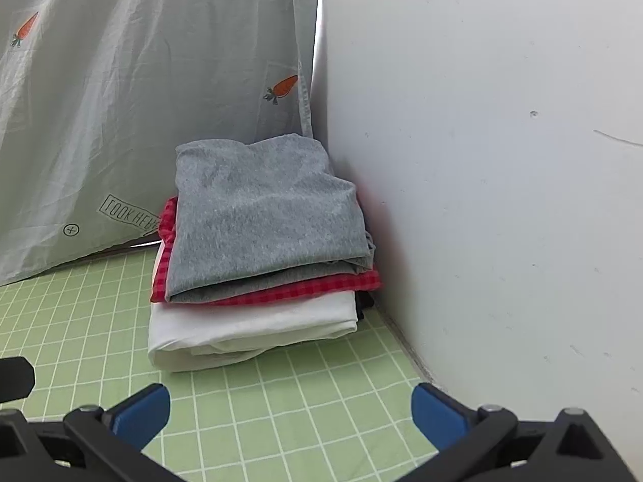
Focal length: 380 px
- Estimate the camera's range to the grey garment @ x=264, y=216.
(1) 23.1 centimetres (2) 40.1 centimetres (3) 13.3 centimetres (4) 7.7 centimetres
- 2
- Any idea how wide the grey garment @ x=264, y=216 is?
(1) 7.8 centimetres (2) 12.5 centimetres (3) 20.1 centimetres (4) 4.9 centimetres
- 3
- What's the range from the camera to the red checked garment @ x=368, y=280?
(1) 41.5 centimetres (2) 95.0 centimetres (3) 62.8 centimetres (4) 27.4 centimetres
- 1
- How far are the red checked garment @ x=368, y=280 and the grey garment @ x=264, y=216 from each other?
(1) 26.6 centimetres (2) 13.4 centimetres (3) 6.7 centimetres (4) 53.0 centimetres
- 2
